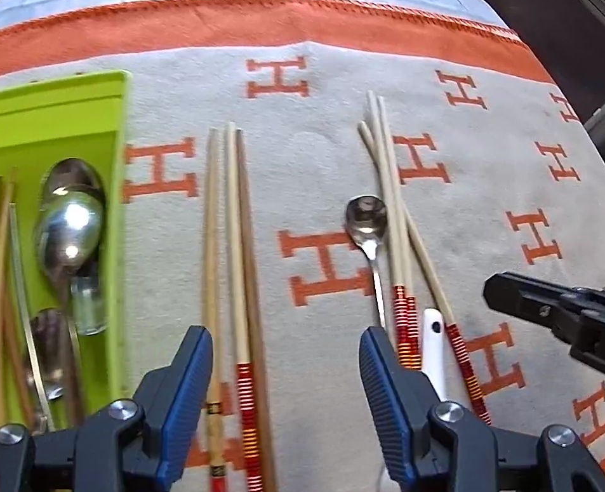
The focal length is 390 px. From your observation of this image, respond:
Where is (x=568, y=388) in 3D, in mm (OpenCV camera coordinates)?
(186, 99, 212)

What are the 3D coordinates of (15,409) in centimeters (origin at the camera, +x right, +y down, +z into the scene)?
(-14.1, 8.2, 14.2)

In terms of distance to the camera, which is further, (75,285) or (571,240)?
(571,240)

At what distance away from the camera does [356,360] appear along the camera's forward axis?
196 mm

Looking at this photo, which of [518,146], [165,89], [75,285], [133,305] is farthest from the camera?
[518,146]

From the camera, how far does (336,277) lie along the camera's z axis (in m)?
0.213

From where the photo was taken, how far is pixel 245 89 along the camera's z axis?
0.261m

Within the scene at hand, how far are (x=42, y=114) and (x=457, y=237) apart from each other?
278 millimetres

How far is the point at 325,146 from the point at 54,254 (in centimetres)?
17.7

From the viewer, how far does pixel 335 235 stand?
0.737ft

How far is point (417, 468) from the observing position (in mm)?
68

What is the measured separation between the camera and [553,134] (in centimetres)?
33.0

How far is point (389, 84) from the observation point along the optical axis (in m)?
0.297

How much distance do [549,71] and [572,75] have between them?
0.066 meters

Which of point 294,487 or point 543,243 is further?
point 543,243

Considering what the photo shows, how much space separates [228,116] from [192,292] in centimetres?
12.3

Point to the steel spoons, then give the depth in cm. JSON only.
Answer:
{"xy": [72, 222], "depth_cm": 17.4}

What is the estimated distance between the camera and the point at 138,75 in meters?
0.249
